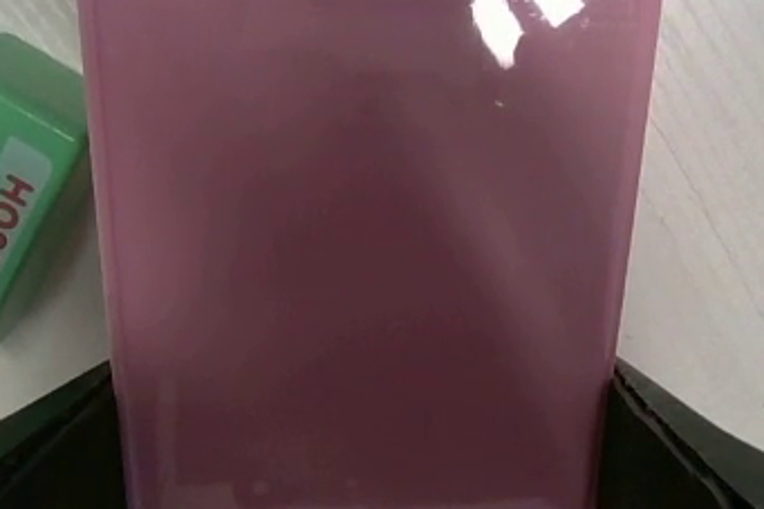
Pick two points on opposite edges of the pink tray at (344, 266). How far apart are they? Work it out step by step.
Physical size ≈ 6.8 cm
Edge pixels: (108, 266), (623, 266)
Size in the image = 623 - 108 = 515 px
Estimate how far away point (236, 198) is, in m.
0.111
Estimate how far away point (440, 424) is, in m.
0.125
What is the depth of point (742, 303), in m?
0.202
